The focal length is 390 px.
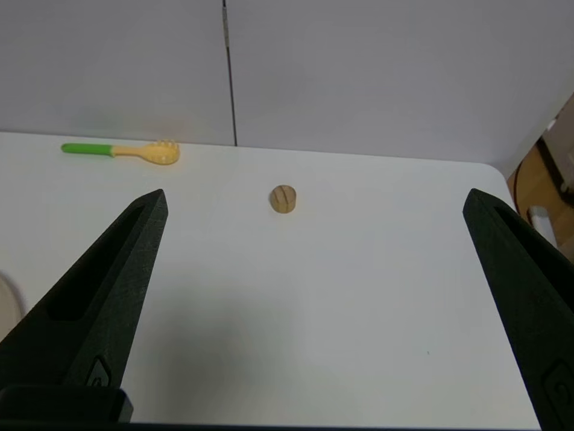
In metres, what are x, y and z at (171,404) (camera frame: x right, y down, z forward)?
(-0.112, 0.183, 0.375)

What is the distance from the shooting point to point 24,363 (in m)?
0.067

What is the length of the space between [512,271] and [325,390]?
0.332 meters

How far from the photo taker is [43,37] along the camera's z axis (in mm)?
458

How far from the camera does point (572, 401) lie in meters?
0.076

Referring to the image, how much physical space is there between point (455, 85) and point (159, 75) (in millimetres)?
367

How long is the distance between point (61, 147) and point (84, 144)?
33 mm

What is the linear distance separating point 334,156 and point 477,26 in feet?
0.787

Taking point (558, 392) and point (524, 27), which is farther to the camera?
point (524, 27)

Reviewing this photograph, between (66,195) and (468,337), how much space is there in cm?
52.7

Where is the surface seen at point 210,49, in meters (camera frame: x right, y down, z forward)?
(-0.090, -0.194, 0.460)

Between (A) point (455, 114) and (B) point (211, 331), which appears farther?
(A) point (455, 114)

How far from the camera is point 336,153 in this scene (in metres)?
0.589

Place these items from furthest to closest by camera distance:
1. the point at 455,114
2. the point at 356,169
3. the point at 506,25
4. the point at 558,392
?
1. the point at 356,169
2. the point at 455,114
3. the point at 506,25
4. the point at 558,392

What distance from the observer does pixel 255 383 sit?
390 millimetres

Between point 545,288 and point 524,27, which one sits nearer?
point 545,288

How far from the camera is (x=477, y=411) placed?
15.24 inches

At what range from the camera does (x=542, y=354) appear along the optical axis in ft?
0.282

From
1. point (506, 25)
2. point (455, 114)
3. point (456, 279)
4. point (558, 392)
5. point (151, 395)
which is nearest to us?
point (558, 392)

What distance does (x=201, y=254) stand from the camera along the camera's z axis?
1.559ft

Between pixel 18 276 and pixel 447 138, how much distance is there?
0.574m

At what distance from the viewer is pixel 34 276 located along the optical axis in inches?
17.54

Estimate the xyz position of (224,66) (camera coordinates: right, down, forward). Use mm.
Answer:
(-76, -181, 477)
